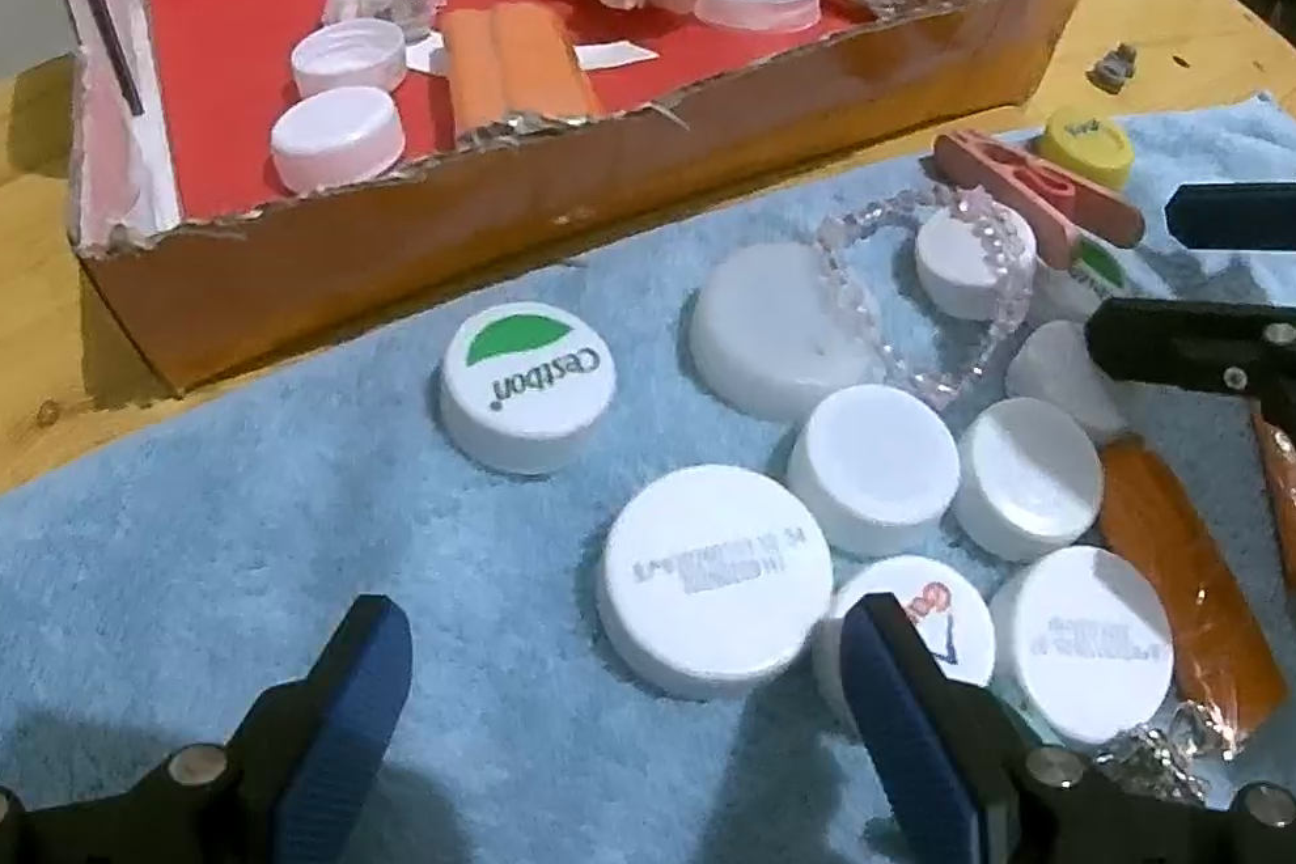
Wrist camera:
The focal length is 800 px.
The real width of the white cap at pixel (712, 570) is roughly 0.037 m.
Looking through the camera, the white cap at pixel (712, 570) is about 0.128 m away.
